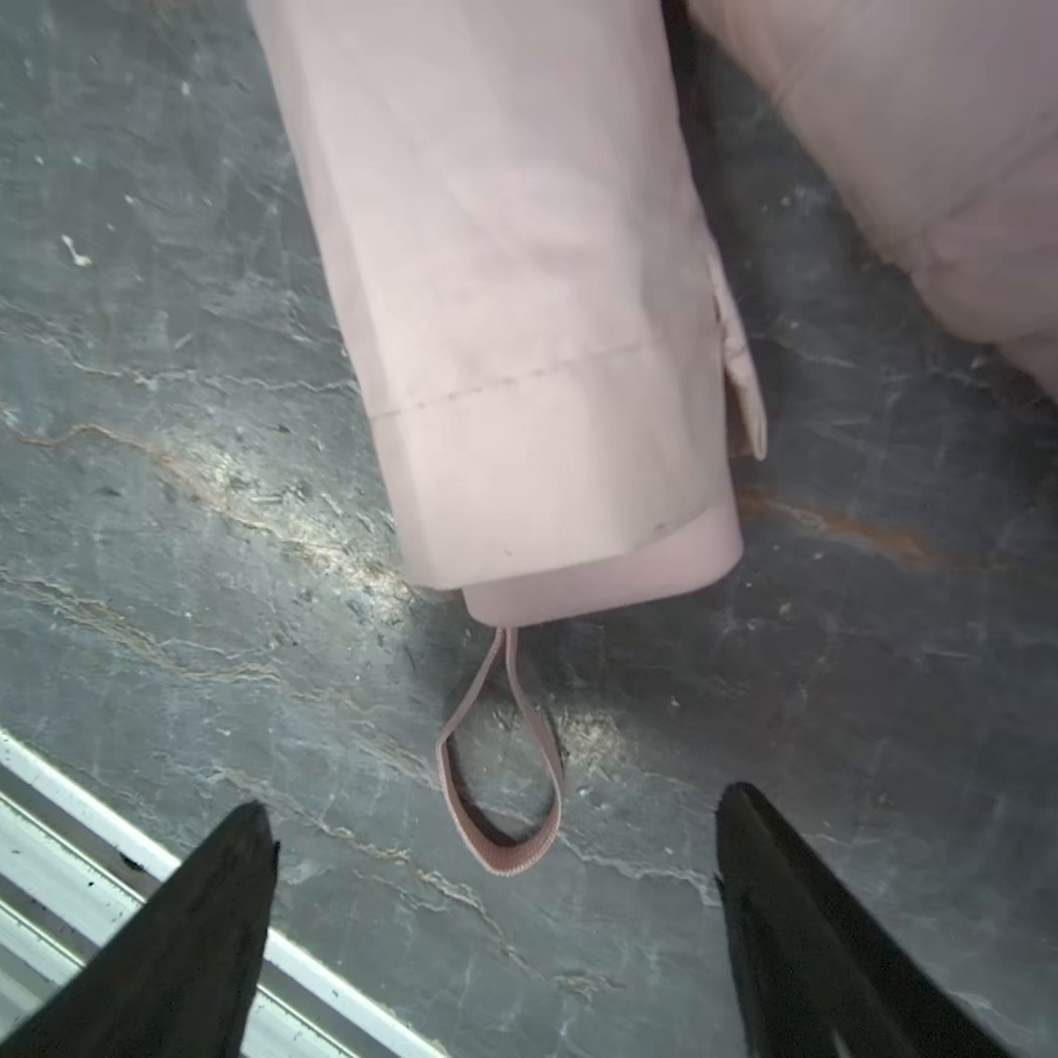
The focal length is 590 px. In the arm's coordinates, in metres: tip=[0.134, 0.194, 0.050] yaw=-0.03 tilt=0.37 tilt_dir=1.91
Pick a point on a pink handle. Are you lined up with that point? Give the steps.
Pink handle: at (507, 861)
Spot straight below the gripper: (516, 723)
Error right in the image ≈ -0.001 m
Error up in the image ≈ -0.032 m
Image right, in the arm's axes = (cos(yaw), sin(yaw)) = (cos(-0.03), sin(-0.03)) = (1.000, -0.030)
Image up, in the arm's axes = (-sin(yaw), cos(yaw)) = (0.030, 1.000)
Move = error right · image right + error up · image up = -0.001 · (1.000, -0.030) + (-0.032) · (0.030, 1.000) = (-0.002, -0.032) m
New position = tip + move = (0.134, 0.194) + (-0.002, -0.032) = (0.132, 0.162) m
Length of the move = √((-0.002)² + (-0.032)²) = 0.032 m
Lined up (within 0.02 m)? 0.032 ≥ 0.02, so no
